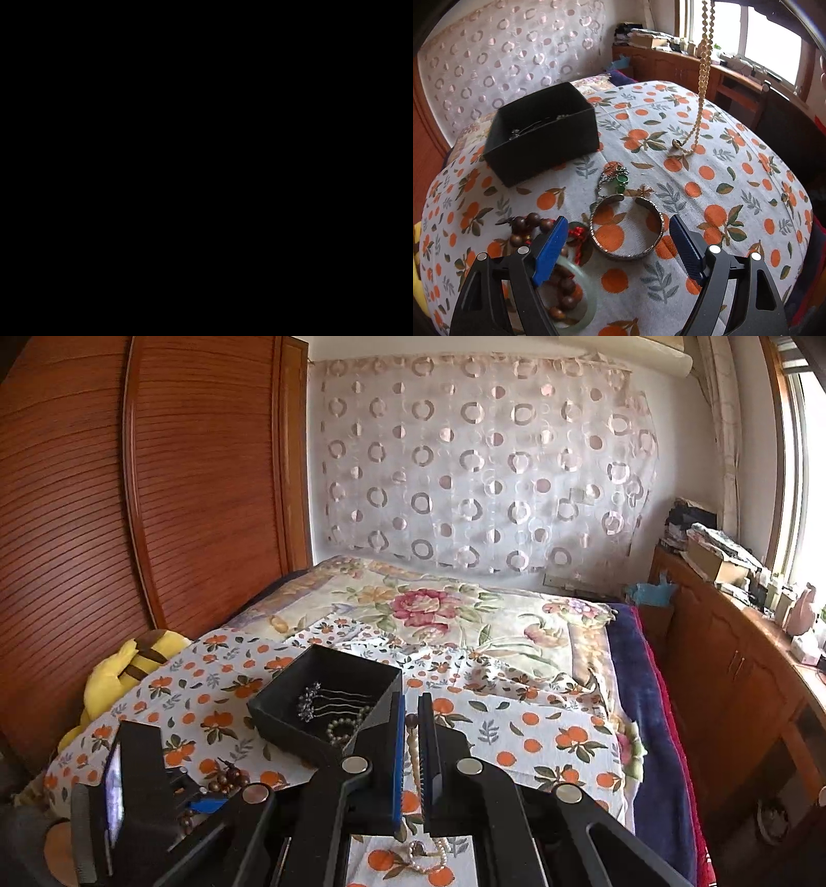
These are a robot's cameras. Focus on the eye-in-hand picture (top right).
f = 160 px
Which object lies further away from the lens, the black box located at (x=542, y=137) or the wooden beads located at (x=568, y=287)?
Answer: the black box
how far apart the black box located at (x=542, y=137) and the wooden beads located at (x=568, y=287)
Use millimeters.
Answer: 133 mm
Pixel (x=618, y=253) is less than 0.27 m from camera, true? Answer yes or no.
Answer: yes
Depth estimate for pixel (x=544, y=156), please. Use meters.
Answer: 0.157 m
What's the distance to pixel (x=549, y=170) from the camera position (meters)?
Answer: 0.173 m
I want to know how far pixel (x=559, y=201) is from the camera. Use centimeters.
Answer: 14.7 cm
